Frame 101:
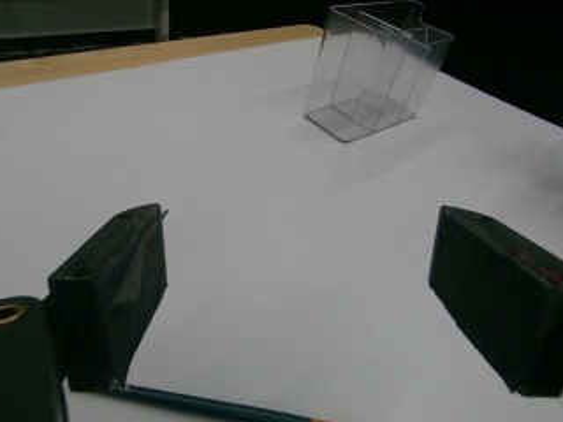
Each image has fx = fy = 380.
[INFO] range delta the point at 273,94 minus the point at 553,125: -7.5 centimeters
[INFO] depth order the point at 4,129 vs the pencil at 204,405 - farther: The point at 4,129
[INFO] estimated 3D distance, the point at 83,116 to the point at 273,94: 19.2 centimeters
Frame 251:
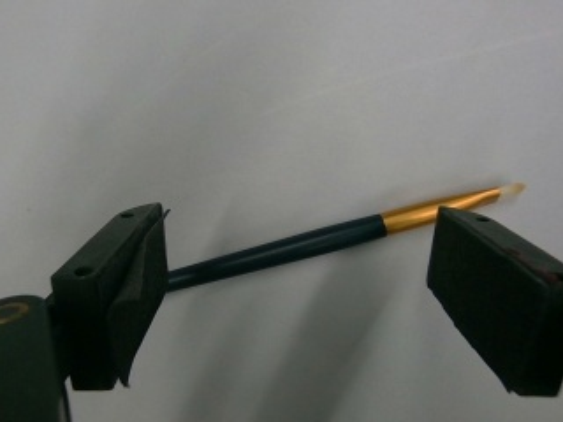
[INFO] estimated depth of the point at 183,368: 12.3 centimeters
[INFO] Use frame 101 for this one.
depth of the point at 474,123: 44.7 centimeters
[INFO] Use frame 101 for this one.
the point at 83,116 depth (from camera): 31.5 centimeters
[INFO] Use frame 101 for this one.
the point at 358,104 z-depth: 33.9 centimeters
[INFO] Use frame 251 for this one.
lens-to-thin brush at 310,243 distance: 11.8 centimeters
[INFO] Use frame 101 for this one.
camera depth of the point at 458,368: 21.2 centimeters
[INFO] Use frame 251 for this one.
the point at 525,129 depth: 12.3 centimeters
